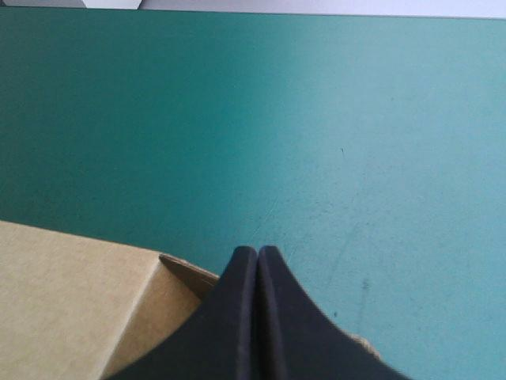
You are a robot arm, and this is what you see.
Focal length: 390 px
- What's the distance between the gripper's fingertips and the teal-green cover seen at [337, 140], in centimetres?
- Roughly 35 centimetres.
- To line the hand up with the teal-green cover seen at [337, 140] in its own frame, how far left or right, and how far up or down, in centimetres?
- Right 10 centimetres / down 5 centimetres.
